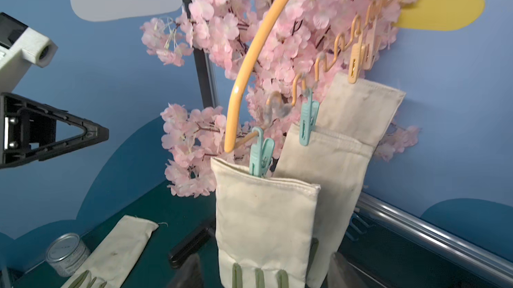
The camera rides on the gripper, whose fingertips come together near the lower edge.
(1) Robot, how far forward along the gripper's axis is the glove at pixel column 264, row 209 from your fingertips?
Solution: The glove at pixel column 264, row 209 is 4.0 inches ahead.
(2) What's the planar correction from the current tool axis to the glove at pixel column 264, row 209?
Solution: It's 0.1 inches right and 2.4 inches down in the gripper's frame.
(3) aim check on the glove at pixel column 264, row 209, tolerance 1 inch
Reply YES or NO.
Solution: NO.
